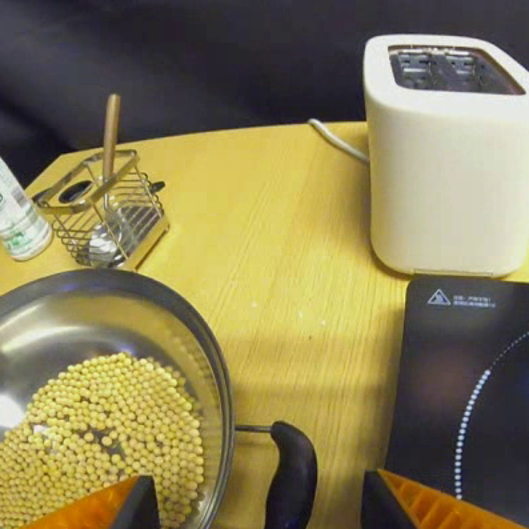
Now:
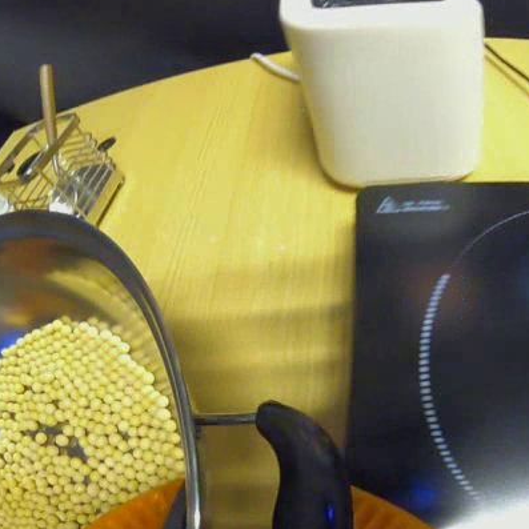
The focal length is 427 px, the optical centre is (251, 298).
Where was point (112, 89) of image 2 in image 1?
[169, 131]
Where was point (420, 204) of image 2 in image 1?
[469, 299]
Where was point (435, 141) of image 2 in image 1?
[488, 238]
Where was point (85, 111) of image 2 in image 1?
[141, 149]
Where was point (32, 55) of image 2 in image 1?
[97, 80]
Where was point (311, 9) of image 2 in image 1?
[392, 87]
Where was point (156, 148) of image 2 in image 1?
[206, 200]
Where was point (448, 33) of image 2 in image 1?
[521, 130]
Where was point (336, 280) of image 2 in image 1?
[375, 362]
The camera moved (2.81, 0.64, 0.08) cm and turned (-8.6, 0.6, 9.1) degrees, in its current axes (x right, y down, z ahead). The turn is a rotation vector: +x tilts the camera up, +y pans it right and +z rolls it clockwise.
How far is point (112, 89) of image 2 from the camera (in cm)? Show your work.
In image 1: (169, 131)
Lens distortion: too large to triangulate
Depth by eye: about 63.0 cm
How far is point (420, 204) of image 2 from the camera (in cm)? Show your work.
In image 1: (469, 299)
Lens distortion: too large to triangulate
Depth by eye: about 24.9 cm
